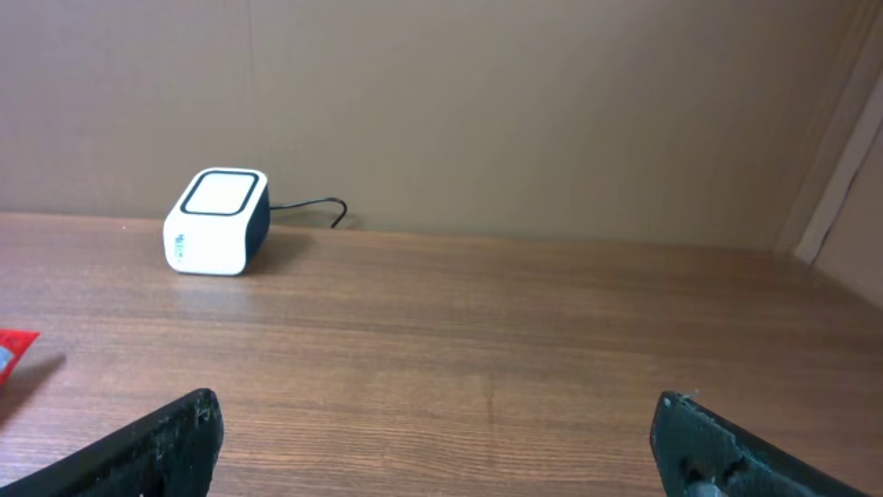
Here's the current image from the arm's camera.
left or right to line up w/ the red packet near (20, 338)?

Left, as far as I can tell.

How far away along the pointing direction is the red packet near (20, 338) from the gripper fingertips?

Close to 0.206 meters.

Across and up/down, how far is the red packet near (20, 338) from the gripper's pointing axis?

Move 0.321 meters to the left and 0.134 meters down.

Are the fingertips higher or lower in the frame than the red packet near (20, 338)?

The fingertips are lower in the frame.

